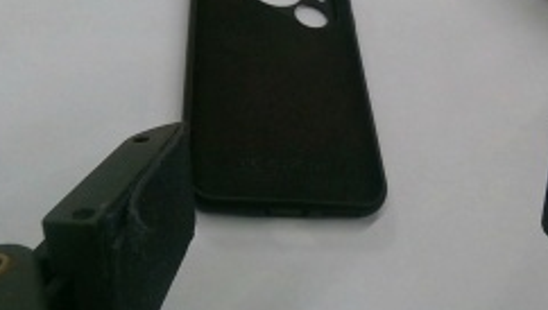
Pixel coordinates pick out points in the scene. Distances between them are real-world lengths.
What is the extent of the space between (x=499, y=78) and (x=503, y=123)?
33 millimetres

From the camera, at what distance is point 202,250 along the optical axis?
0.169m

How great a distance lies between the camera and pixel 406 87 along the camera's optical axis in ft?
0.774

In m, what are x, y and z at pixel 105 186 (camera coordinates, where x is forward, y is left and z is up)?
(0.076, 0.025, -0.005)

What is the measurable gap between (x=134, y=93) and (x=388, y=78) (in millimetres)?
117

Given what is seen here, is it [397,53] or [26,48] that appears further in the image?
[397,53]

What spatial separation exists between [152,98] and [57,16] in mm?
58

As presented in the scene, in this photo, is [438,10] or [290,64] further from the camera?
[438,10]

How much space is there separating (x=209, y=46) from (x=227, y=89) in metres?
0.025

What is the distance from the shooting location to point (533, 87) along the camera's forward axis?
25.7 centimetres

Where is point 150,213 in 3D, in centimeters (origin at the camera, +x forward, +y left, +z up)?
(8.1, 1.9, -0.9)

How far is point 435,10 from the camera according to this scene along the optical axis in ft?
0.909

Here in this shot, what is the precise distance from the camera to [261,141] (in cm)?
19.7

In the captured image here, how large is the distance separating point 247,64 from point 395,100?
0.071m

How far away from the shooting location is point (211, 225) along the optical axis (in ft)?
0.574

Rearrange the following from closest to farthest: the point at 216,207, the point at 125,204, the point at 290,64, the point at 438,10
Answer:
the point at 125,204
the point at 216,207
the point at 290,64
the point at 438,10

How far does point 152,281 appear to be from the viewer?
0.082 meters

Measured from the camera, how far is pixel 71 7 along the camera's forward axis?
220 millimetres

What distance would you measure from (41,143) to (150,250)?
119mm

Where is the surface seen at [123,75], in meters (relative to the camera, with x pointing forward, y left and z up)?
(0.204, 0.060, 0.032)

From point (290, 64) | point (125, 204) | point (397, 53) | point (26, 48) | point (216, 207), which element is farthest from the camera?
point (397, 53)

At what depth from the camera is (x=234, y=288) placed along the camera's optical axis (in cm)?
16.4
